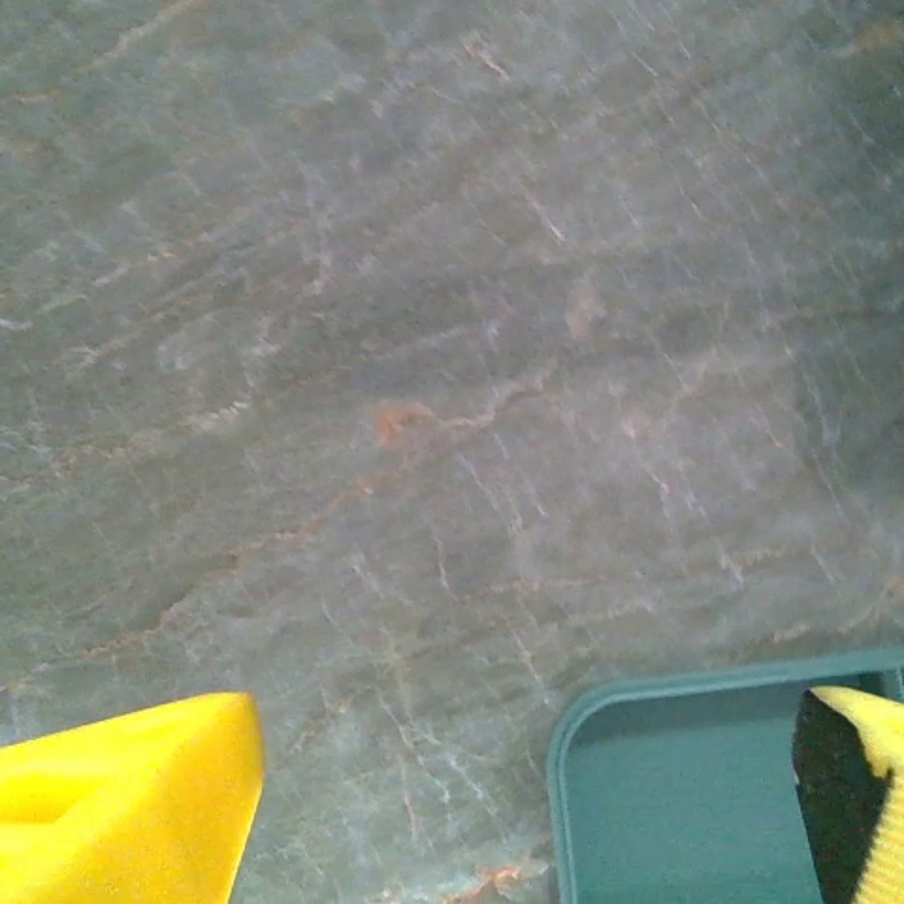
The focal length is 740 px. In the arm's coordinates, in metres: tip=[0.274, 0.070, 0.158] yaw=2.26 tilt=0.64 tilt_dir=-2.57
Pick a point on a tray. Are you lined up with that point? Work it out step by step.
Tray: pixel (671, 780)
Going straight down, the gripper lands at: (484, 646)
Gap right in the picture ≈ 0.059 m
Gap up in the picture ≈ -0.042 m
Picture right, in the arm's axes = (cos(yaw), sin(yaw)) = (cos(2.26), sin(2.26)) = (-0.636, 0.772)
Picture up, in the arm's axes = (-sin(yaw), cos(yaw)) = (-0.772, -0.636)
Move = gap right · picture right + gap up · picture up = 0.059 · (-0.636, 0.772) + (-0.042) · (-0.772, -0.636) = (-0.005, 0.072) m
New position = tip + move = (0.274, 0.070) + (-0.005, 0.072) = (0.269, 0.142) m
Distance to move = √((-0.005)² + 0.072²) = 0.072 m
Lined up (within 0.02 m)? 0.072 ≥ 0.02, so no
